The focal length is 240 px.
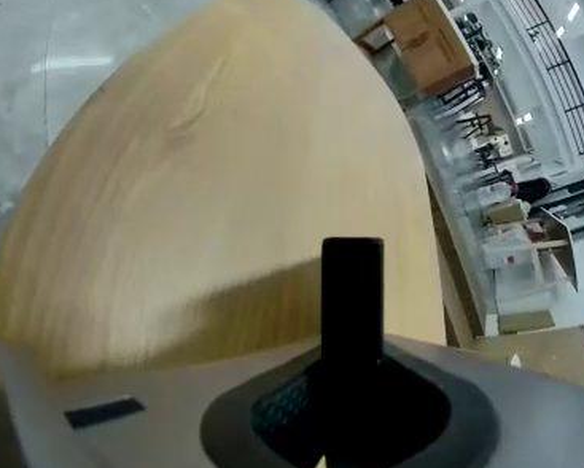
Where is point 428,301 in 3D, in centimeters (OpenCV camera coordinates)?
(20.8, 11.2, 33.1)

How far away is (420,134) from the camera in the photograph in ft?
5.027

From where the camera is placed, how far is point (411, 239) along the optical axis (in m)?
0.343

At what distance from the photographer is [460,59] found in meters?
0.921

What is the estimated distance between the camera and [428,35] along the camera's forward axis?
98.1 cm

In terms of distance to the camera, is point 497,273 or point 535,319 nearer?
point 535,319

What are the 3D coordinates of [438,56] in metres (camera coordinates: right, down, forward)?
(0.799, -1.041, 0.998)

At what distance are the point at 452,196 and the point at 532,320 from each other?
1.306 metres

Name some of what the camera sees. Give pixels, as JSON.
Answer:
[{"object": "table", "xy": [210, 166]}]

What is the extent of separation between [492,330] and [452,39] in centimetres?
221.4

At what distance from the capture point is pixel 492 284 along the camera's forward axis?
1711 millimetres

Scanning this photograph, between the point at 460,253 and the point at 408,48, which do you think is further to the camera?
the point at 460,253

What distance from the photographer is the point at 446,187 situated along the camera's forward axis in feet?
5.114

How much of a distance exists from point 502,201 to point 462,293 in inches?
70.55

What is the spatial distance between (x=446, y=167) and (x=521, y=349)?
5.112 feet

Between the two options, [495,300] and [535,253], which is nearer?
[535,253]

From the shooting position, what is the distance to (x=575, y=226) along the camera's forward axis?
2098 mm

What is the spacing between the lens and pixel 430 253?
1.264 feet
